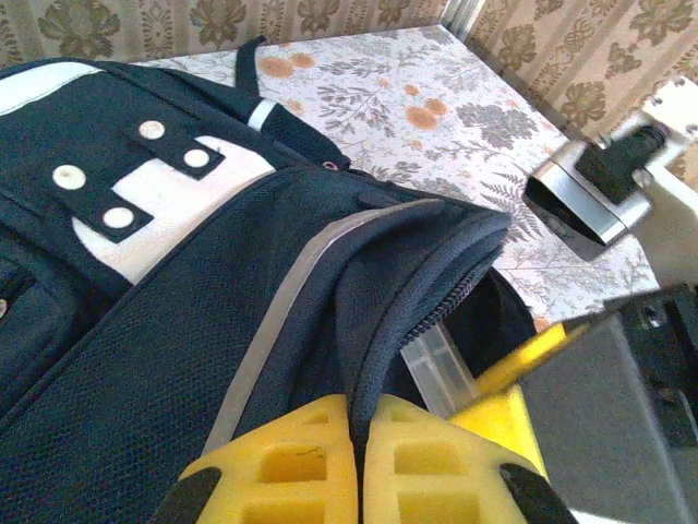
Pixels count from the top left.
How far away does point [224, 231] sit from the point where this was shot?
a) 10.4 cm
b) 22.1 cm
b
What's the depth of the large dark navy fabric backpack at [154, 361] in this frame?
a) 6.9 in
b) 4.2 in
a
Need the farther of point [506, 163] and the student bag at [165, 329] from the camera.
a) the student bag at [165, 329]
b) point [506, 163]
b
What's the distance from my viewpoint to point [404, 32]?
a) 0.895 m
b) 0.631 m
b
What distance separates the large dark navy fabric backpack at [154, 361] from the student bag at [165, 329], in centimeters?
1.6 cm
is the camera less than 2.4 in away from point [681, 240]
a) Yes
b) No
b
